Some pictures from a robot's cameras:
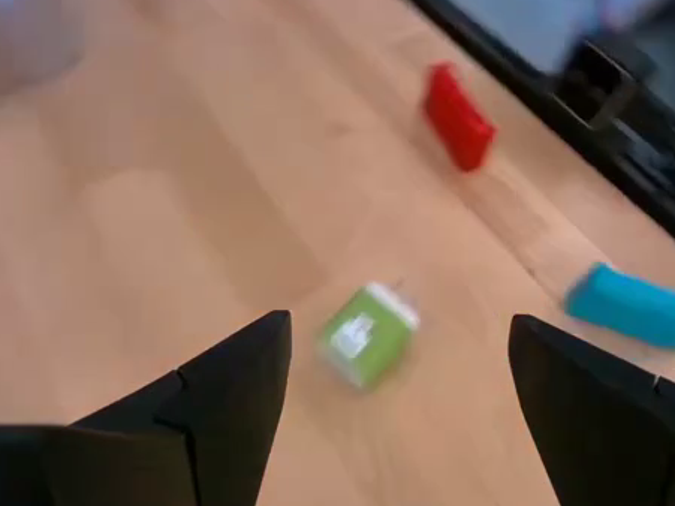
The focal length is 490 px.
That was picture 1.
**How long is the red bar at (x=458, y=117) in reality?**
6.8 centimetres

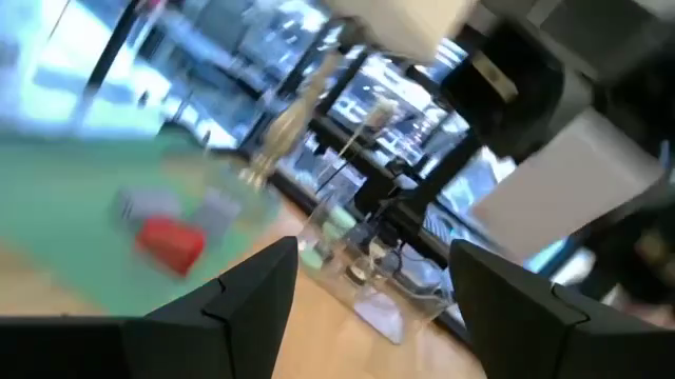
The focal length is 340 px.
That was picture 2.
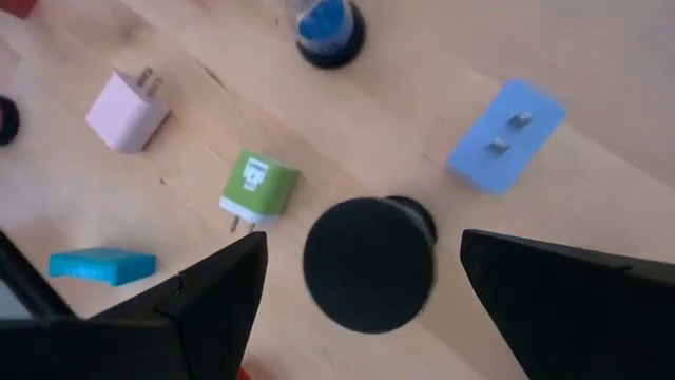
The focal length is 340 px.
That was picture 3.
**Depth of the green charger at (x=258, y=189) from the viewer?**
20.3 centimetres

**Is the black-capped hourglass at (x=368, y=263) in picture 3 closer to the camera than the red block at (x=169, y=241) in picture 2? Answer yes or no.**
yes

